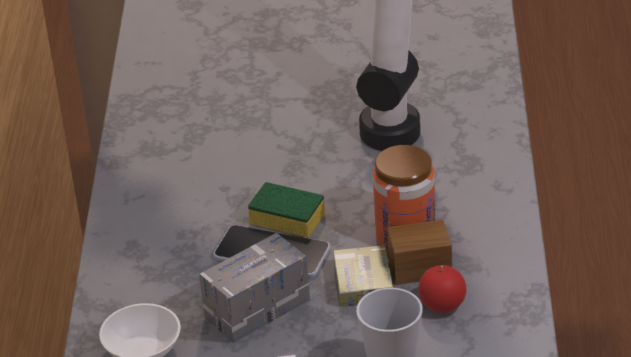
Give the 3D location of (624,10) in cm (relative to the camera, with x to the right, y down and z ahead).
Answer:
(76.8, -41.7, 469.1)

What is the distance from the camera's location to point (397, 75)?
2.71 m

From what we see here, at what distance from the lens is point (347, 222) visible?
265.1 cm

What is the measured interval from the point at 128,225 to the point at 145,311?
0.715 feet

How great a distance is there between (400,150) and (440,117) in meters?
0.29

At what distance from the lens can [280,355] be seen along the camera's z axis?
8.013ft

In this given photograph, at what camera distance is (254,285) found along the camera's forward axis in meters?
2.44

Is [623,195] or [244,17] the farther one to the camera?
[623,195]

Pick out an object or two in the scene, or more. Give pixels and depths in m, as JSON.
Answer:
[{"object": "bowl", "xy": [140, 331], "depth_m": 2.486}]

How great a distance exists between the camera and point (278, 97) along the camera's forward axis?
2900mm

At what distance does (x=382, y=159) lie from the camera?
8.345 feet

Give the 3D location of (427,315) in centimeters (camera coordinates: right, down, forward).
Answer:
(14.7, 18.1, 248.6)

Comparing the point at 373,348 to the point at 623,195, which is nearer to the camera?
the point at 373,348

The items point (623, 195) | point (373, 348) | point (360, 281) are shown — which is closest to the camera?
point (373, 348)

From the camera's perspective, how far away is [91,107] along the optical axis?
3929 millimetres

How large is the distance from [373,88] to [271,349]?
0.46 metres

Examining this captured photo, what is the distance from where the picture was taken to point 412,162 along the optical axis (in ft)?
8.31

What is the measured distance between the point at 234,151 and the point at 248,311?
0.41 m
